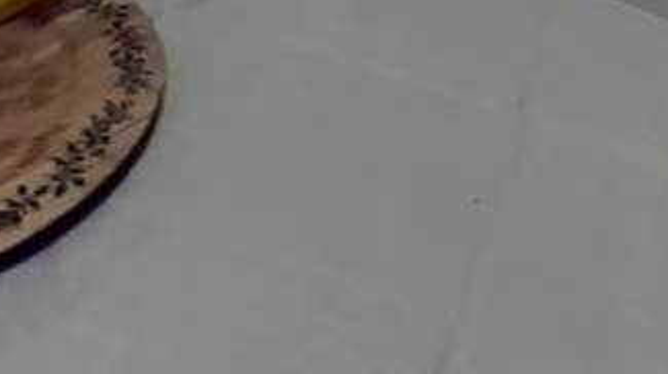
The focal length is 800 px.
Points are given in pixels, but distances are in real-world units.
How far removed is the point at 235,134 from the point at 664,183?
9.56 inches

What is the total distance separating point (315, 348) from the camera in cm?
31.6

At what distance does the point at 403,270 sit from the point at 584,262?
0.094 meters

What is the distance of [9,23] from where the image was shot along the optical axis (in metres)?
0.447

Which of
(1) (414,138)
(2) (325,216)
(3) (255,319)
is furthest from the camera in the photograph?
(1) (414,138)

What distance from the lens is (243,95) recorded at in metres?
0.434

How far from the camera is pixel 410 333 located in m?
0.329

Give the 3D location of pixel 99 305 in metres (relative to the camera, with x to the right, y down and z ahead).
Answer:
(-0.097, 0.047, 0.316)

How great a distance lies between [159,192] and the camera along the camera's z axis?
37.0cm

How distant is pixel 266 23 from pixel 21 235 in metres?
0.223

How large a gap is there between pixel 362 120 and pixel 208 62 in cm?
9.7

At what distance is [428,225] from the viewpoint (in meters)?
0.379

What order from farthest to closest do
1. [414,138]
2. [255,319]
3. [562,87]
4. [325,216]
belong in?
1. [562,87]
2. [414,138]
3. [325,216]
4. [255,319]

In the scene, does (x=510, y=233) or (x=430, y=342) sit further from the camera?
(x=510, y=233)

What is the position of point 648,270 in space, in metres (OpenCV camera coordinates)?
(0.158, 0.041, 0.379)

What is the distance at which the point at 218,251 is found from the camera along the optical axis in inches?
13.68

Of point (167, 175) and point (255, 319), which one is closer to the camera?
point (255, 319)

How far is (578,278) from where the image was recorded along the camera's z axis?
0.368 metres

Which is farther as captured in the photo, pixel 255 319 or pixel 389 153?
pixel 389 153

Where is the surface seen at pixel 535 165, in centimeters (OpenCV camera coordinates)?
(10.9, -1.2, 42.4)

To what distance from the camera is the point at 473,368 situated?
1.052 feet

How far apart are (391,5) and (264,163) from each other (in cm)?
18.7
